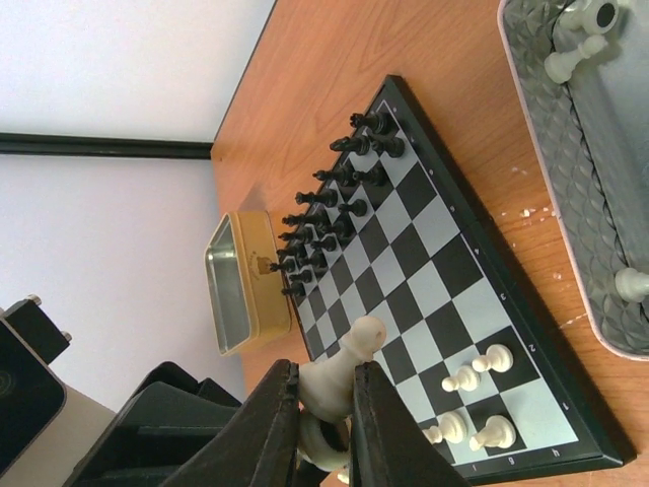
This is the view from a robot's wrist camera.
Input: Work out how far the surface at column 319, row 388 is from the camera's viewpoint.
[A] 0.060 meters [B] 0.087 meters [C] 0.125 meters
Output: B
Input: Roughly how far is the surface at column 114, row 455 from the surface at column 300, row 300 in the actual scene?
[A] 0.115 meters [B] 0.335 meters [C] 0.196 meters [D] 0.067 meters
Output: B
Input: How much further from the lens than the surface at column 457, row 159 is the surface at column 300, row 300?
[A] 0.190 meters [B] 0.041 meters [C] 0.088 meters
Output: A
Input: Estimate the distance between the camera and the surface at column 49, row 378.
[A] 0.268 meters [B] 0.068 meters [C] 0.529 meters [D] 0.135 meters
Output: D
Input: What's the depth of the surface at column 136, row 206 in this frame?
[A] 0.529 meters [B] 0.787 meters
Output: B
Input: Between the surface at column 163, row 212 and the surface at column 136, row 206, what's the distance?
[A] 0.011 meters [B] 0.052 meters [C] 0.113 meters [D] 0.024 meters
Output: B
